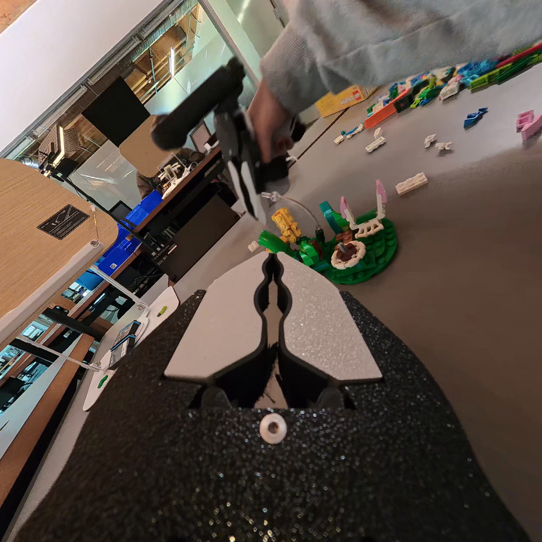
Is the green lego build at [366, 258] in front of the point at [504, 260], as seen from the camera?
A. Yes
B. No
B. No
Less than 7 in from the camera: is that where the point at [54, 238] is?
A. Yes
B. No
B. No
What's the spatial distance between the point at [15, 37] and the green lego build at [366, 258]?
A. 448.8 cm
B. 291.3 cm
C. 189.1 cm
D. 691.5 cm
A. 448.8 cm
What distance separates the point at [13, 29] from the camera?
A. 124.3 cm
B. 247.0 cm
B. 247.0 cm
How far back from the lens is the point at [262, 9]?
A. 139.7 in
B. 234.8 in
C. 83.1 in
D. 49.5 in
A. 139.7 in
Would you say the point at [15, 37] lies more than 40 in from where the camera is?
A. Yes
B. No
A. Yes
